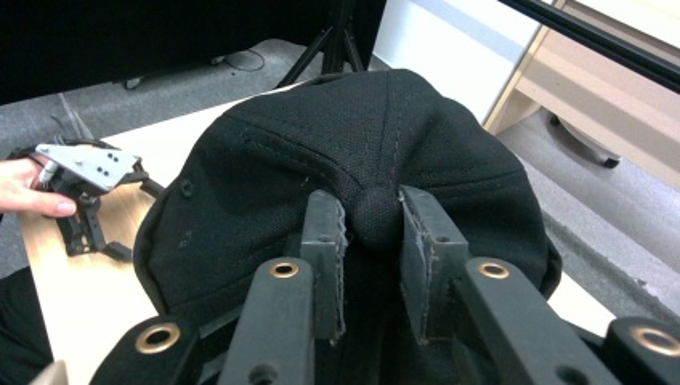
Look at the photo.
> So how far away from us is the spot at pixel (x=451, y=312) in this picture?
approximately 7.6 cm
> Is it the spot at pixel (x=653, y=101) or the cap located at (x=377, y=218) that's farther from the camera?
the spot at pixel (x=653, y=101)
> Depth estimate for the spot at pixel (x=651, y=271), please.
approximately 133.2 cm
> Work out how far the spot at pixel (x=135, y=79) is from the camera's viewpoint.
approximately 153.0 cm
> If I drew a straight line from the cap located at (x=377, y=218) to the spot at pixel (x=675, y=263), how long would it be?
approximately 185.9 cm
